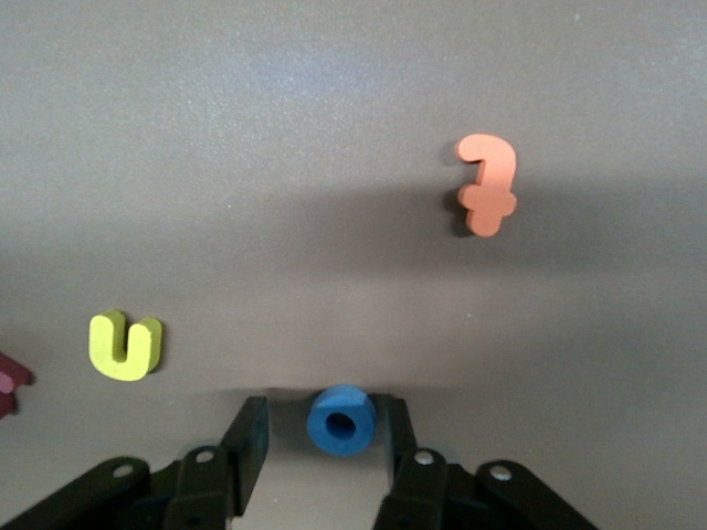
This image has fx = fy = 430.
> Find the distance between the point at <366, 262> and the camera.
About 14.8 cm
> Find the distance between the point at <103, 273> and the camera.
About 15.6 cm
> Find the distance between the point at <43, 278> and the camera.
About 15.9 cm
